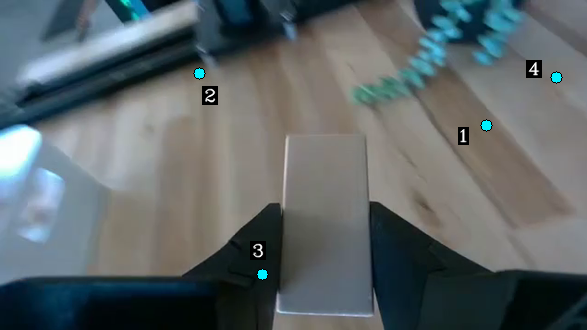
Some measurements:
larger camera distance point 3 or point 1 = point 1
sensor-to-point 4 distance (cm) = 22.9
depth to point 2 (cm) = 36.8
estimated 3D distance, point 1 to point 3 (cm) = 22.5
